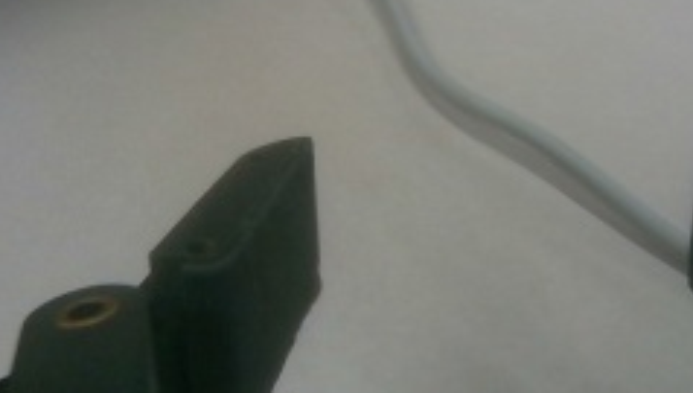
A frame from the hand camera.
the spot at (59, 39) z distance from camera (meters): 0.284
distance the spot at (39, 13) to the spot at (653, 353) (meters): 0.284
camera range to the spot at (149, 193) (meters): 0.225
range to the spot at (39, 13) (meters): 0.297
distance camera to the spot at (653, 353) (meters): 0.159
lens-to-spot at (21, 222) distance (meters): 0.229
real distance the spot at (21, 222) to the spot at (149, 193) (meters): 0.042
distance from camera to the spot at (476, 158) (meters): 0.205
